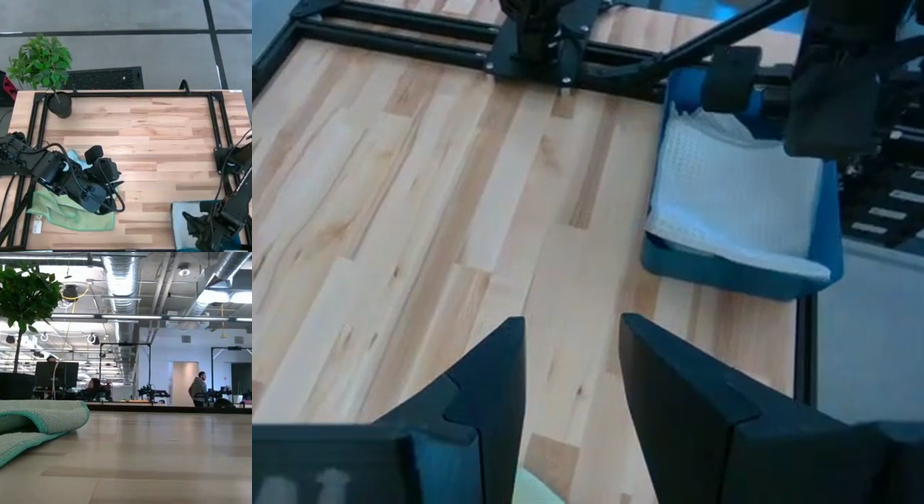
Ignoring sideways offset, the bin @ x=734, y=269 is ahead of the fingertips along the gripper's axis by 0.312m.
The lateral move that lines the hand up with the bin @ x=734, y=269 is 0.189m right.
